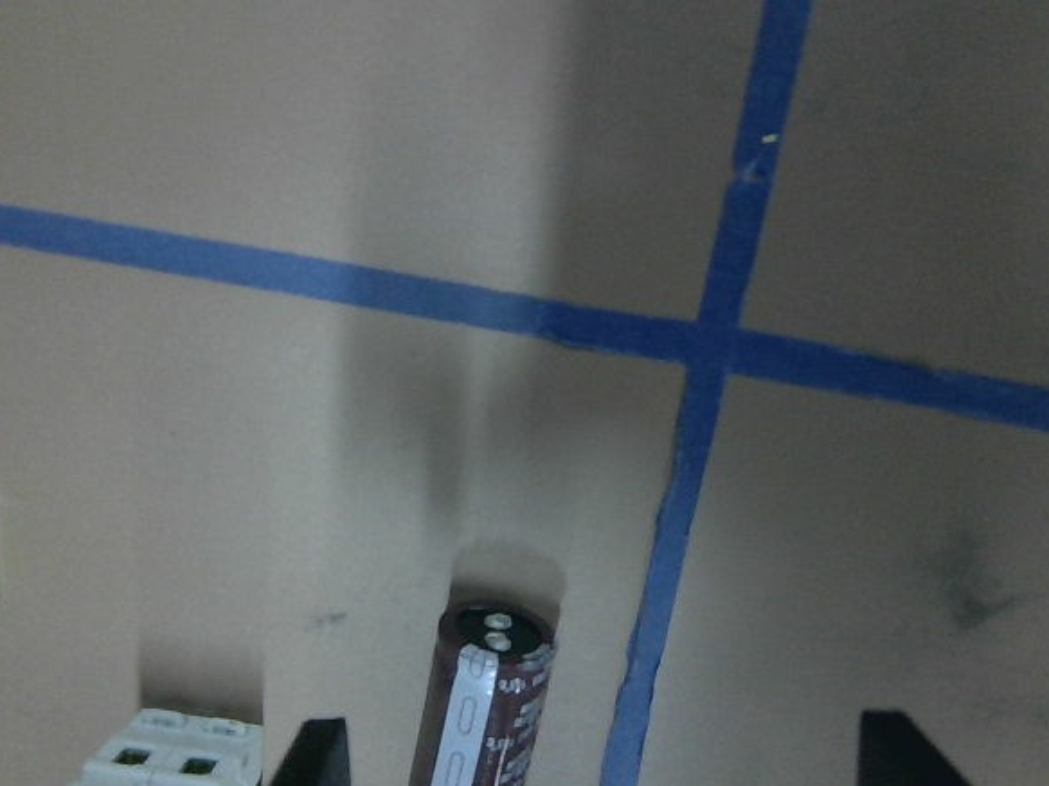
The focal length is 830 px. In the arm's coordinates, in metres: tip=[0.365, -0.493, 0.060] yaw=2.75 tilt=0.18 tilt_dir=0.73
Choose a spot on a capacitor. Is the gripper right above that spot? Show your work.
Capacitor: at (486, 722)
Spot straight below the gripper: (597, 591)
Error right in the picture ~ -0.027 m
Error up in the picture ~ -0.020 m
Picture right, in the arm's axes = (cos(yaw), sin(yaw)) = (cos(2.75), sin(2.75)) = (-0.924, 0.382)
Picture up, in the arm's axes = (-sin(yaw), cos(yaw)) = (-0.382, -0.924)
Move = error right * picture right + error up * picture up = -0.027 * (-0.924, 0.382) + (-0.020) * (-0.382, -0.924) = (0.033, 0.008) m
Target = tip + move = (0.365, -0.493) + (0.033, 0.008) = (0.398, -0.485) m
Distance to move = sqrt(0.033**2 + 0.008**2) = 0.034 m
Lined up (within 0.02 m)? 0.034 >= 0.02, so no
